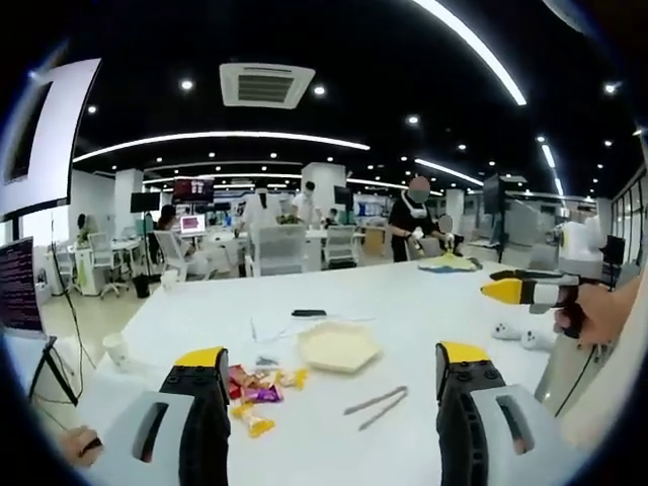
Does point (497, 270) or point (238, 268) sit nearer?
point (497, 270)

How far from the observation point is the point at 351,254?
338.4 centimetres

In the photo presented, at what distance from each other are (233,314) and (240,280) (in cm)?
39.9

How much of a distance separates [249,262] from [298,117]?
283.2 centimetres

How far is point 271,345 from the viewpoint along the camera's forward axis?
526mm

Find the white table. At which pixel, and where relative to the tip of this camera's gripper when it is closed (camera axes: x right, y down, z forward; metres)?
[425,304], offset (0.396, 0.178, 0.660)

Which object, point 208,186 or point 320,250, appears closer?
point 208,186

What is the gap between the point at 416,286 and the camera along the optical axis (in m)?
1.010

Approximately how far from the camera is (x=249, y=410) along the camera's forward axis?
296mm

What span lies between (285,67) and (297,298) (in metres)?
2.025

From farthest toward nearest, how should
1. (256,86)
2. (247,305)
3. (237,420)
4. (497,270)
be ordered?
(256,86)
(497,270)
(247,305)
(237,420)

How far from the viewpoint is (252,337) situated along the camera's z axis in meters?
0.557

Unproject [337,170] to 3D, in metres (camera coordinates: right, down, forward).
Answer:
(0.254, -2.151, 5.717)

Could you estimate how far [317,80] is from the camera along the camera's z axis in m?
2.195

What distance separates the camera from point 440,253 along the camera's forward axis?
1.783 meters

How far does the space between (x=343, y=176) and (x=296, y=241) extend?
4.395 metres

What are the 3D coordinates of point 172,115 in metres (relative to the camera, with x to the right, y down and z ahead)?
(-2.561, -2.166, 2.311)

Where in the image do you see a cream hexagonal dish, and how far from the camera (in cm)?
(338, 345), 53.3 cm

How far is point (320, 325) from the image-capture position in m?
0.597

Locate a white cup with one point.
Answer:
[116, 350]
